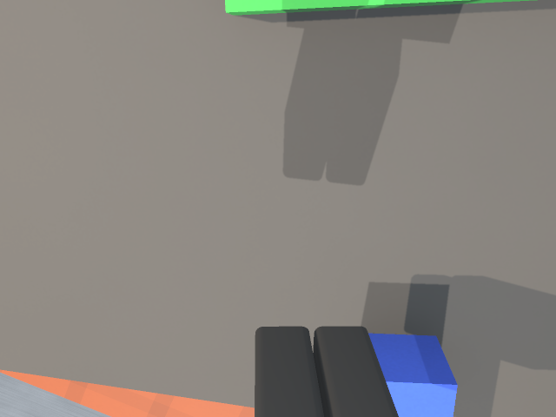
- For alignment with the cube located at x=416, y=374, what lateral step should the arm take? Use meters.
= 0.027 right
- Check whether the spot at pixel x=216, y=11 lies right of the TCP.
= no
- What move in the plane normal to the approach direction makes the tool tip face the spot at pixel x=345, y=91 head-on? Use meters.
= 0.011 right; 0.042 up
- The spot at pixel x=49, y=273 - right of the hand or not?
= no
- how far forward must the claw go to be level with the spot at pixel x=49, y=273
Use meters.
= 0.047
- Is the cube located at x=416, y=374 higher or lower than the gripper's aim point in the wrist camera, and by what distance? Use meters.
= 0.019 down
